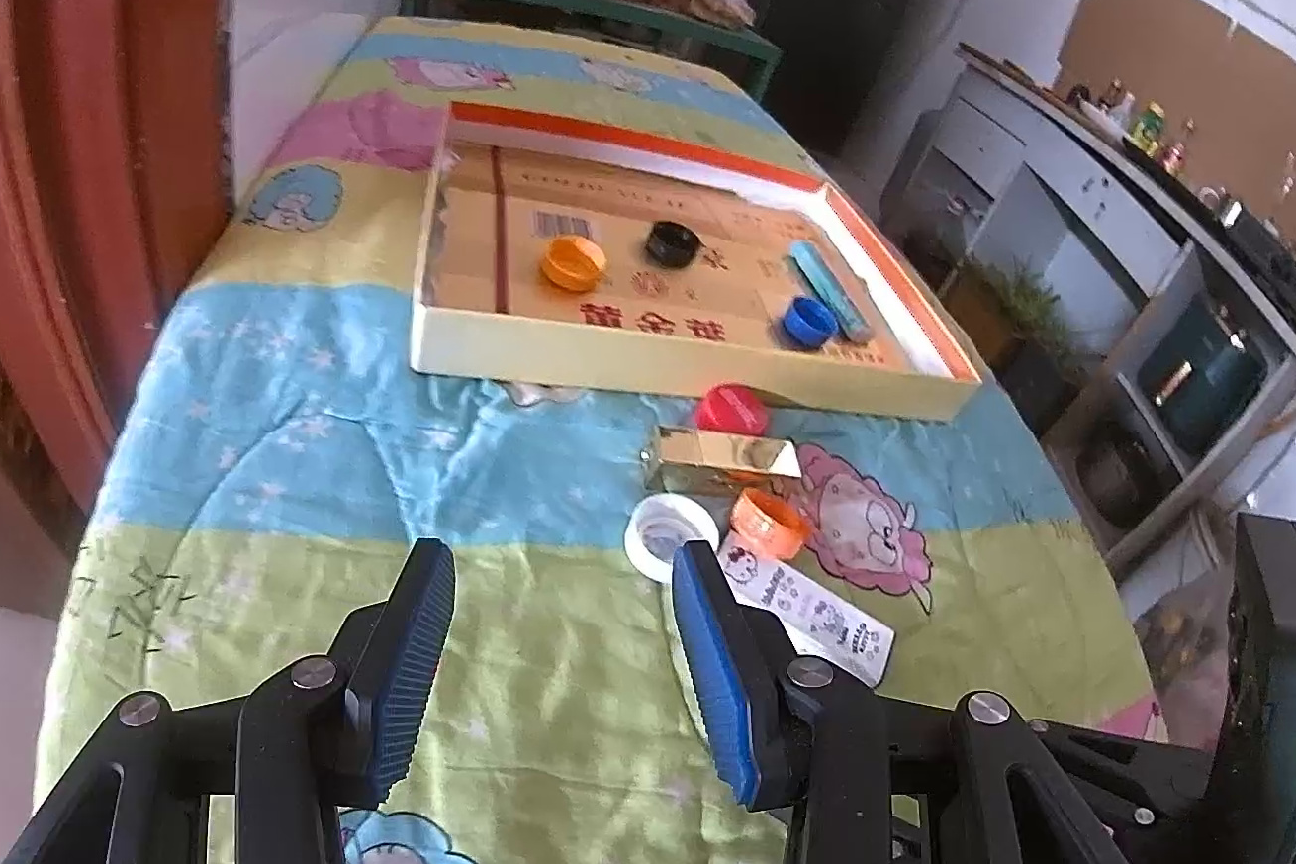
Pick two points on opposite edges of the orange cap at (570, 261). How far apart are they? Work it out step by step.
Actual span ≈ 3.1 cm
Opposite edges: (544, 253), (604, 273)
Span in pixels = √((604 - 544)² + (273 - 253)²) = 63 px
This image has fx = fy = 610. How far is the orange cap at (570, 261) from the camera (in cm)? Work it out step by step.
Distance from the camera = focal length × actual span / span in pixels = 610 × 3.1 / 63 = 30.0 cm
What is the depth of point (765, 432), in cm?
26.2
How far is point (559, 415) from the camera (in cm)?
23.9
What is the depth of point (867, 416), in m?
0.290
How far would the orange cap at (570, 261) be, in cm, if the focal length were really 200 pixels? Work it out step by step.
Distance from the camera = focal length × actual span / span in pixels = 200 × 3.1 / 63 = 9.8 cm
